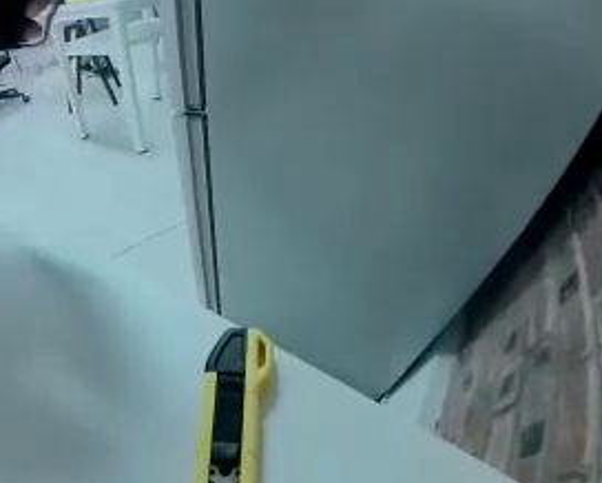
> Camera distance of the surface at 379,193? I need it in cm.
50.3 cm
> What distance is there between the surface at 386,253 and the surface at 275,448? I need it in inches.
17.9 in
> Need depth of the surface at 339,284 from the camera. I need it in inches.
25.4 in
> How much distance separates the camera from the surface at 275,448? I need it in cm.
13.6 cm
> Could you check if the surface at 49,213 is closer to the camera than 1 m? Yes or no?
no
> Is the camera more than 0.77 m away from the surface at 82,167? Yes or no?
yes
